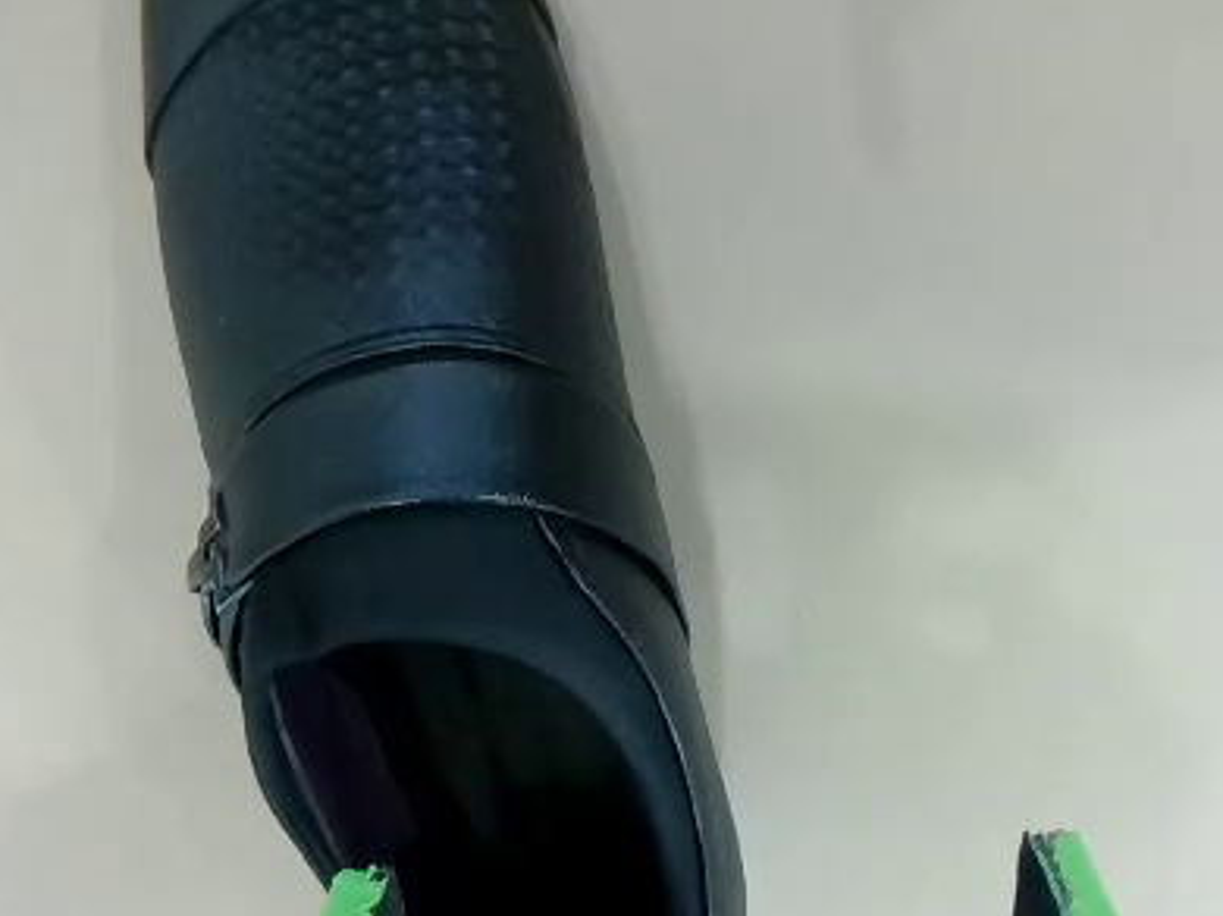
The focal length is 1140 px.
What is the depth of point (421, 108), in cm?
16.9
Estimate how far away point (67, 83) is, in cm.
22.4
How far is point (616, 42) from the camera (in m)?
0.22
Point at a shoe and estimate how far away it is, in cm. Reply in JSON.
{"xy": [437, 572], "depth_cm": 14.5}
